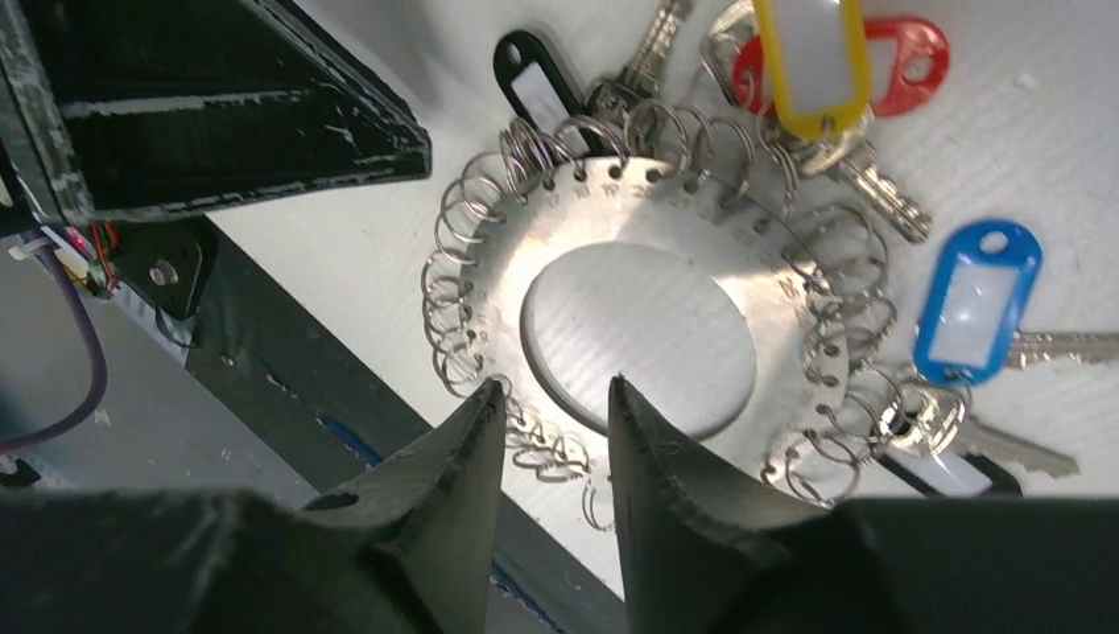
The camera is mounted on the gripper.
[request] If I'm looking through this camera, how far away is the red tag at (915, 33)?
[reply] 131 millimeters.
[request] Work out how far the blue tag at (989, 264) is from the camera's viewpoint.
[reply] 148 millimeters.
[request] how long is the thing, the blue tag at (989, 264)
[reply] 49 millimeters.
